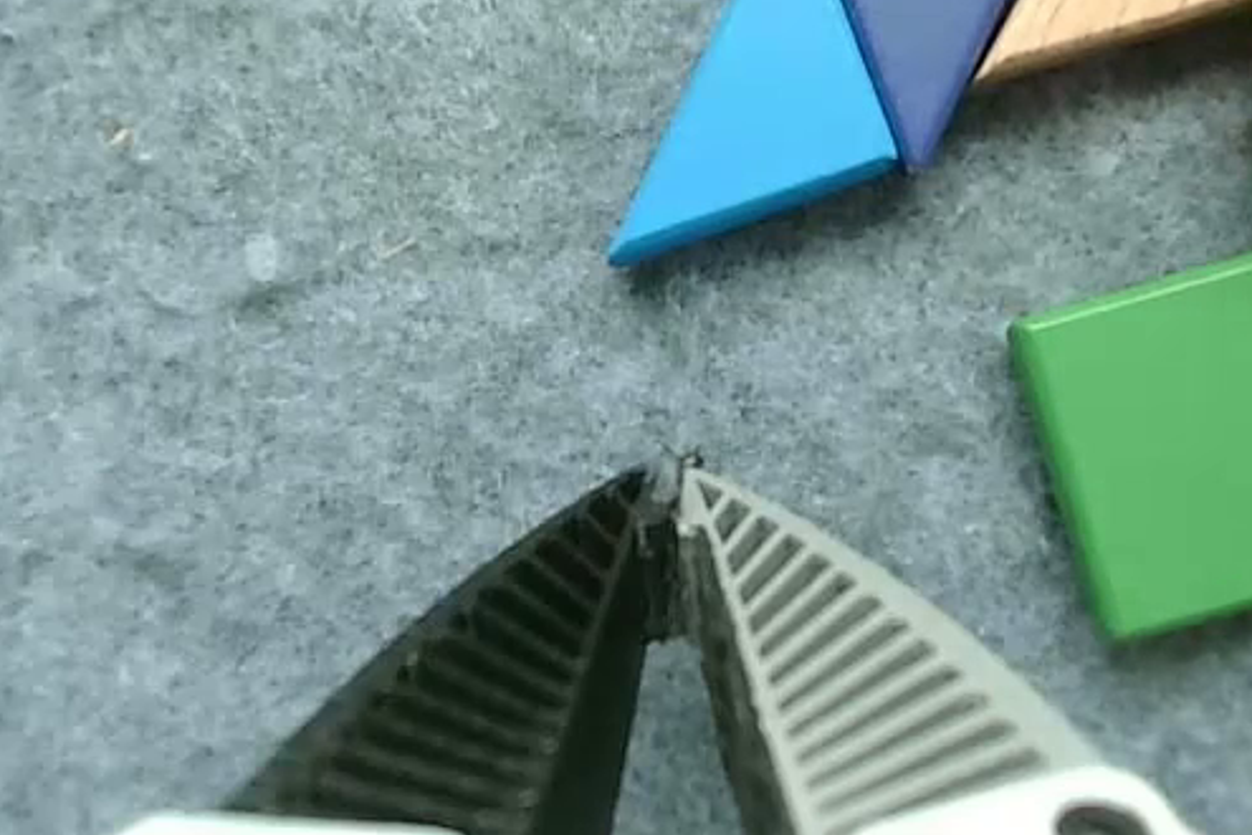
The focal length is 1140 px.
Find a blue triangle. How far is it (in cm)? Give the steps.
Location: (777, 125)
Opposite edges: (695, 68), (893, 164)
Apparent span = sqrt((893 - 695)**2 + (164 - 68)**2) = 220 px
Physical span ~ 2.4 cm
Distance = focal length * physical span / apparent span = 1140 * 2.4 / 220 = 12.4 cm
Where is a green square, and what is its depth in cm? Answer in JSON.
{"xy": [1233, 471], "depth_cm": 11.8}
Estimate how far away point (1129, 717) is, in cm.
12.7
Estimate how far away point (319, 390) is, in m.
0.139
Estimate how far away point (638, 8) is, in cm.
13.7
